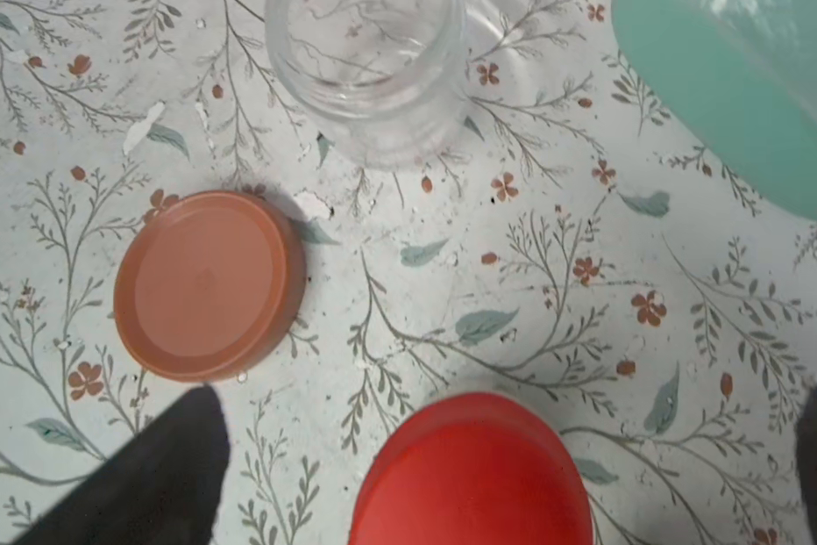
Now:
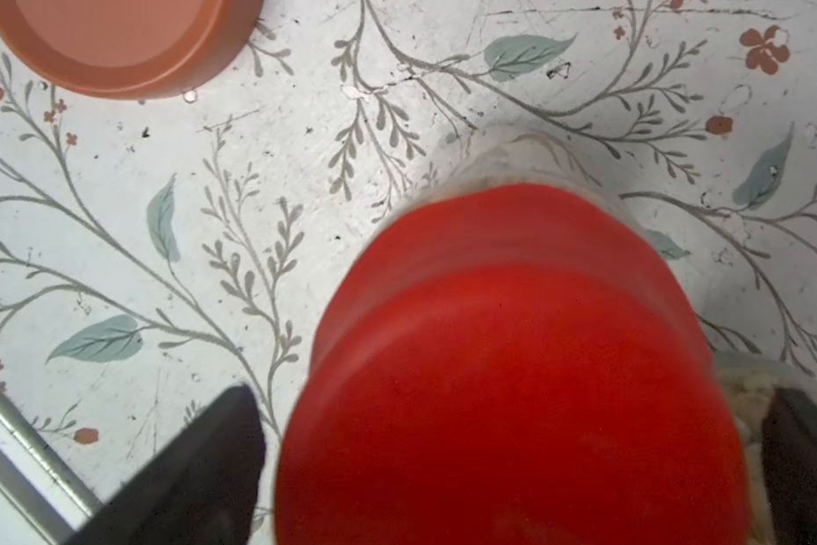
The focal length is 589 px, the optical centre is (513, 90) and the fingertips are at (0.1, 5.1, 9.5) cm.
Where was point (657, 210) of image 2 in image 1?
[589, 441]
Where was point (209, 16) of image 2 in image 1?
[268, 314]
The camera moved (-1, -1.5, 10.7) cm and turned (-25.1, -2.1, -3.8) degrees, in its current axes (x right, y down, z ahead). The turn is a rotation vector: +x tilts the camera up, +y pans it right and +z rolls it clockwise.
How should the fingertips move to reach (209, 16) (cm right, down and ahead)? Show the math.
Match in image 1: (268, 314)
Lens distortion: small
Corrected for the turn = (268, 314) rotated by (25.1, 2.1, 3.8) degrees = (301, 30)
Shift in x = 301 − 209 = 92 px
Pixels from centre = 301 − 513 = -212 px
Depth = (focal length × move right − pixels from centre × move ahead) / shift = (589 × (-1) − (-212) × 10.7) / 92 = (-589 − (-2268.4)) / 92 = 1679.4 / 92 = 18.3 cm
Right of the camera = (x − centre x) × depth / focal length = (209 − 513) × 18.3 / 589 = -9.4 cm
Down from the camera = (y − centre y) × depth / focal length = (16 − 90) × 18.3 / 589 = -2.3 cm
Offset = (right, down, depth) − fingertips = (-9.4, -2.3, 18.3) − (0.1, 5.1, 9.5) = (-9.5, -7.4, 8.8) cm
Is that point where the fingertips would close? no
